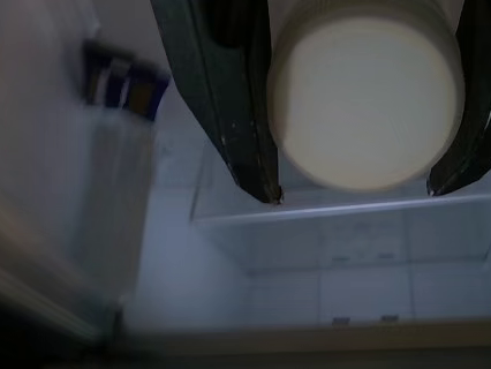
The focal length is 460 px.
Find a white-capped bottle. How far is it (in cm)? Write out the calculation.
Location: (365, 82)
Opposite edges: (267, 80), (462, 80)
Apparent span = 462 - 267 = 195 px
Actual span ≈ 3.3 cm
Depth = focal length · actual span / apparent span = 460 · 3.3 / 195 = 7.8 cm
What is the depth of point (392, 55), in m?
0.074
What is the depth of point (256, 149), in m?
0.085
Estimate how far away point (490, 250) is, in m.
0.617
